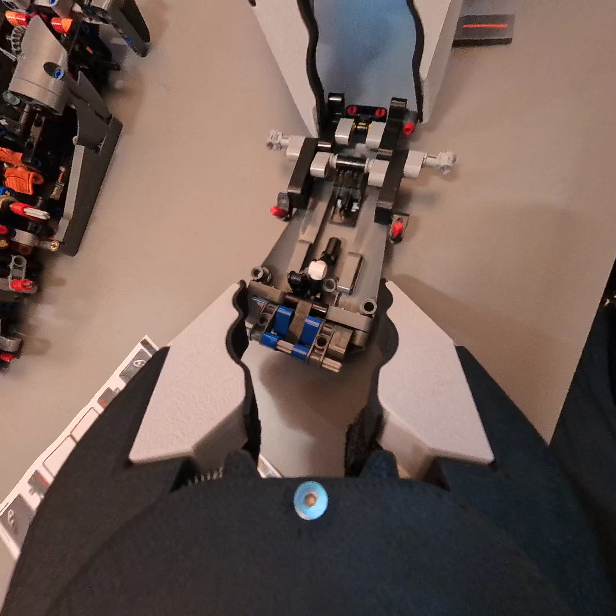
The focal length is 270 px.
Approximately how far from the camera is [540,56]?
0.15m

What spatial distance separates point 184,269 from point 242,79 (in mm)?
136

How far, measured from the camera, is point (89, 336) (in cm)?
18.7

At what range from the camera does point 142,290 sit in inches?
7.24

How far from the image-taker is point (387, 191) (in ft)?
0.46

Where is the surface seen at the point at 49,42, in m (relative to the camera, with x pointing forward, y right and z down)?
(0.160, -0.147, -0.150)

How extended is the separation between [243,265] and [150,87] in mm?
154

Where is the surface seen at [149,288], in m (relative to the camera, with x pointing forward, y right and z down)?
(0.183, -0.104, -0.013)

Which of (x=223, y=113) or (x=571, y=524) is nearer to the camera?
(x=571, y=524)

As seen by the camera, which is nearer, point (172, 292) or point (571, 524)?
point (571, 524)

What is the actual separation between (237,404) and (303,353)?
0.06m

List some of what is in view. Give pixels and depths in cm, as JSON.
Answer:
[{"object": "table", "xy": [198, 161], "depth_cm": 18.8}]

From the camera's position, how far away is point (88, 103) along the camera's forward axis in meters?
0.18

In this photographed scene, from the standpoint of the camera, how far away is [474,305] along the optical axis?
147 mm

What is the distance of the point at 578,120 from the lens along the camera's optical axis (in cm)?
14.8

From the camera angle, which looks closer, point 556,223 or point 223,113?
point 556,223

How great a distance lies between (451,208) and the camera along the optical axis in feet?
0.51

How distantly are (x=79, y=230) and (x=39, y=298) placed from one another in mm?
56
